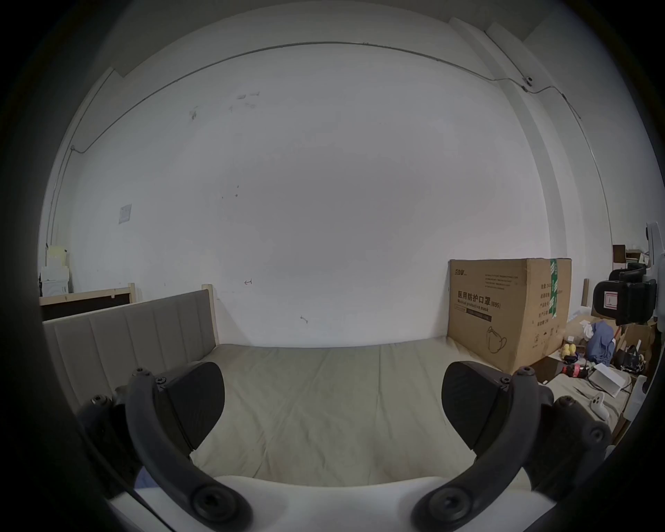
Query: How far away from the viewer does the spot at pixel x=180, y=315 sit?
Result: 0.752 metres
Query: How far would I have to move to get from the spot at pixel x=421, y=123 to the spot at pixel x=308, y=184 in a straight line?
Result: 0.977 metres
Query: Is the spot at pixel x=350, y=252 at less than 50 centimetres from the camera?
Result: No
